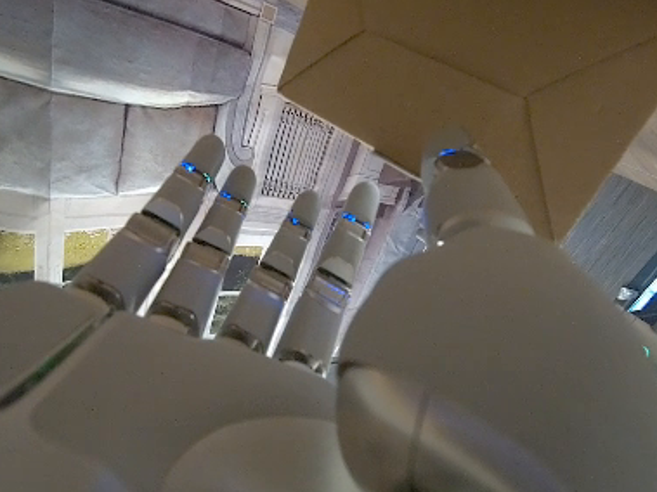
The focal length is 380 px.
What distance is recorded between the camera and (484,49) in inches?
6.36

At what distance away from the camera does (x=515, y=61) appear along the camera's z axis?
15.8 centimetres

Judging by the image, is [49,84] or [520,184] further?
[49,84]

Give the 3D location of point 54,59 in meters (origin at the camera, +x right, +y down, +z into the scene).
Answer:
(-0.374, -0.235, 0.484)

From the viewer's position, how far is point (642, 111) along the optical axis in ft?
0.480

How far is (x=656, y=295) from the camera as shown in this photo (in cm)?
174.3

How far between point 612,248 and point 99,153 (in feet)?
6.571

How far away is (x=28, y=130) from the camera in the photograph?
0.505 meters

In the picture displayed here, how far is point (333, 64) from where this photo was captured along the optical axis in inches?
7.42

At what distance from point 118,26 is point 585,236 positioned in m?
1.981

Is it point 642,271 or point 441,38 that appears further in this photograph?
point 642,271

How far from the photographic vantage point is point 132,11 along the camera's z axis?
517 millimetres

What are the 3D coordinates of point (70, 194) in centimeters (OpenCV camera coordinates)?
(-41.1, -7.5, 56.6)

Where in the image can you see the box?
(501, 49)

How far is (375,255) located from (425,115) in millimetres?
1028

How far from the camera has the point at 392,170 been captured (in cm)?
105.1

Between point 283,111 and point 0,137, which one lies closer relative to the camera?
point 0,137

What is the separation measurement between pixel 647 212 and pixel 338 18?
2.022 meters
